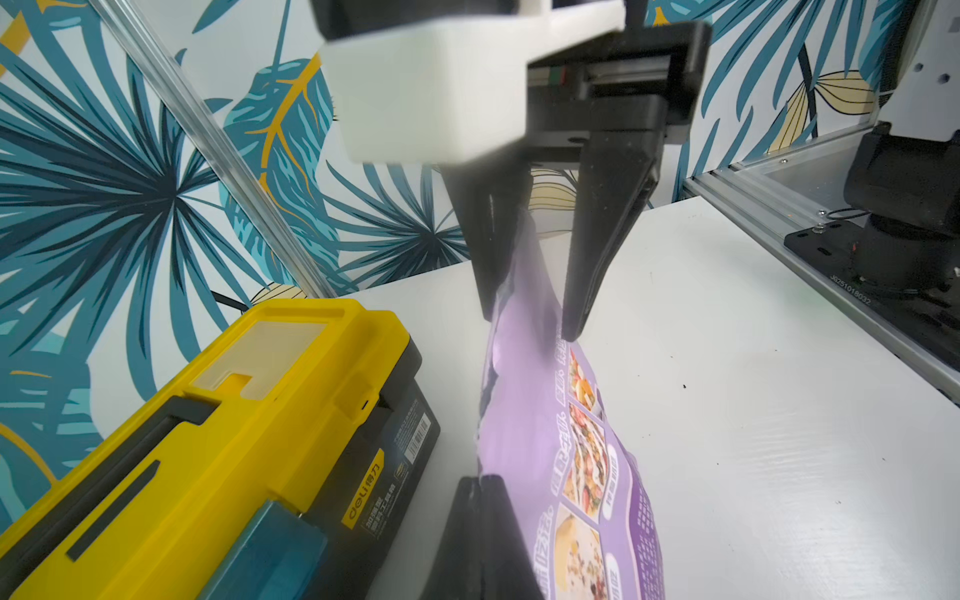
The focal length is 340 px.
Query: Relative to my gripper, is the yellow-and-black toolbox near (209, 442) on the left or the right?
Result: Left
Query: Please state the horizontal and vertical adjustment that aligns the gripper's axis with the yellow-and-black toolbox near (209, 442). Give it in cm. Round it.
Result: 17 centimetres left, 8 centimetres down
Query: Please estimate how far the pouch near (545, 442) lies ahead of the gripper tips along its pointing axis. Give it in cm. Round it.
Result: 3 centimetres
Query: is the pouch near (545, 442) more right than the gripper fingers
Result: Yes
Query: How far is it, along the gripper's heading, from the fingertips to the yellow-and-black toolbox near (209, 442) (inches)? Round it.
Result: 3 inches
